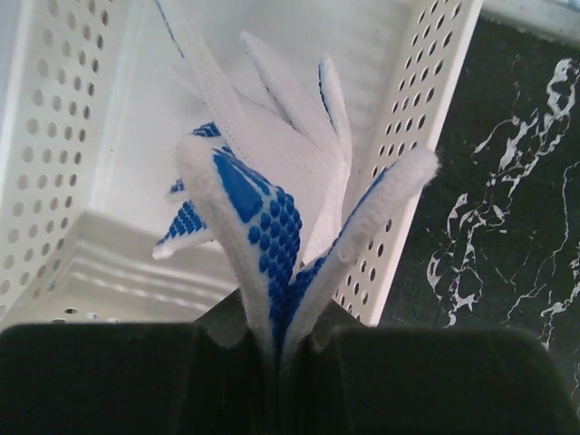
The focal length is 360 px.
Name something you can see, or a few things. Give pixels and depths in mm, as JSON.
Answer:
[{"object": "basket", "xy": [426, 136], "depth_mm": 192}]

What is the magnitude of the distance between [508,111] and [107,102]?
11.76 inches

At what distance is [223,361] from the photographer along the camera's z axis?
0.151ft

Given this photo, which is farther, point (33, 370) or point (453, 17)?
point (453, 17)

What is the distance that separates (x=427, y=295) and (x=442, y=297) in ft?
0.04

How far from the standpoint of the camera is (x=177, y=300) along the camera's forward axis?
275mm

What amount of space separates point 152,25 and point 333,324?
0.25 m

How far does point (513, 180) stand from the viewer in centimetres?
27.8

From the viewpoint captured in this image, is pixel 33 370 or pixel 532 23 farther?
pixel 532 23

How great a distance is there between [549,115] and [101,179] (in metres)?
0.34

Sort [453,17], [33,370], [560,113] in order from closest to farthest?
1. [33,370]
2. [453,17]
3. [560,113]

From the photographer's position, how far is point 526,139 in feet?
0.90

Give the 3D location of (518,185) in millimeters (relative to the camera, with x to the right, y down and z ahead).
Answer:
(187, -28, 279)

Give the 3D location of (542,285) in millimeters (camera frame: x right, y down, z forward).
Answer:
(217, 54, 293)

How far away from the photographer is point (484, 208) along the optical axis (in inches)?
11.00

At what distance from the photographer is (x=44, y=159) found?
0.21m

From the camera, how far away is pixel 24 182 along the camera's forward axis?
0.637 feet

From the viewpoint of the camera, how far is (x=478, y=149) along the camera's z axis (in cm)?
27.2
